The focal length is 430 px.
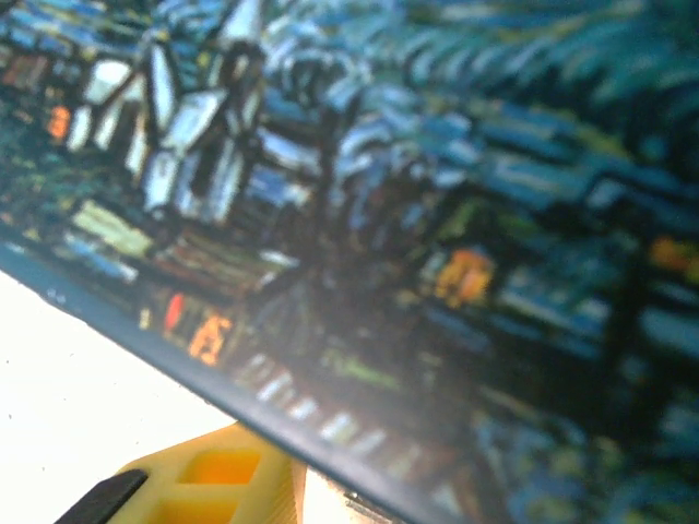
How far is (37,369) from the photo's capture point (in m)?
0.140

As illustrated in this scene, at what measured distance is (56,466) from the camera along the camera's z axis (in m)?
0.133

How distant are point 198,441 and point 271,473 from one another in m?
0.017

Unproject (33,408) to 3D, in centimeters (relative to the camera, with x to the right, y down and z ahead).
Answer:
(-10.4, 4.7, 13.8)

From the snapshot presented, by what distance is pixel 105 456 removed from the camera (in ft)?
0.414

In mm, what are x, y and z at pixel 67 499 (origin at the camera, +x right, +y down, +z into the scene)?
(-87, 71, 130)

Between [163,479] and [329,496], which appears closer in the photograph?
[163,479]

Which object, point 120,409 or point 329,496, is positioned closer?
point 329,496

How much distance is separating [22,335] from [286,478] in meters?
0.129

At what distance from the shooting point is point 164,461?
67mm

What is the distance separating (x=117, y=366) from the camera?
0.128 meters

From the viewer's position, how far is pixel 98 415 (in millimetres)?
129

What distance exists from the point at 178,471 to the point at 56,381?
99 millimetres

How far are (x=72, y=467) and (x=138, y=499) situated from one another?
0.096 metres

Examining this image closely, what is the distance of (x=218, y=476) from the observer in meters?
0.074

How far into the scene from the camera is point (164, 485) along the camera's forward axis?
0.061 m

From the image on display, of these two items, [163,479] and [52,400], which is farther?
[52,400]
